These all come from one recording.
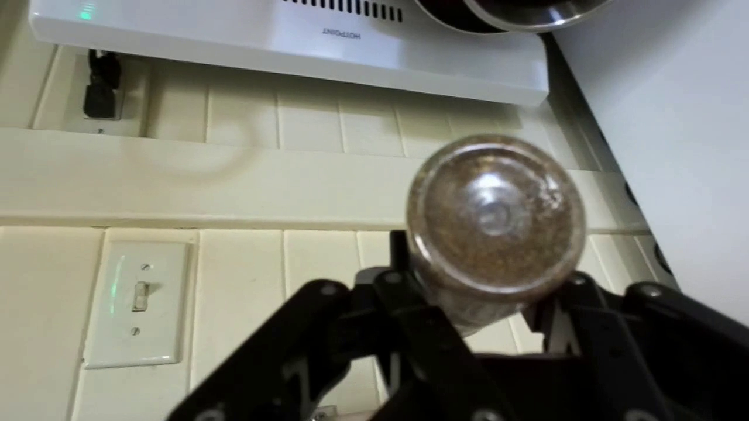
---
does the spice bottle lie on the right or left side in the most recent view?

Right

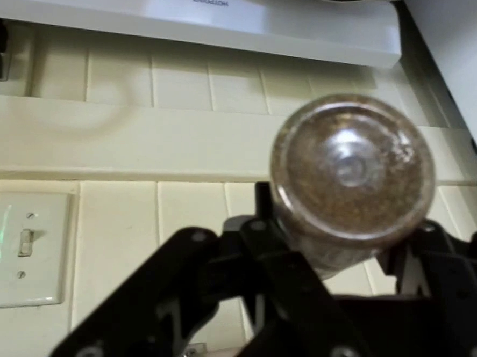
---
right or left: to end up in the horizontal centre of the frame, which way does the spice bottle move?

Left

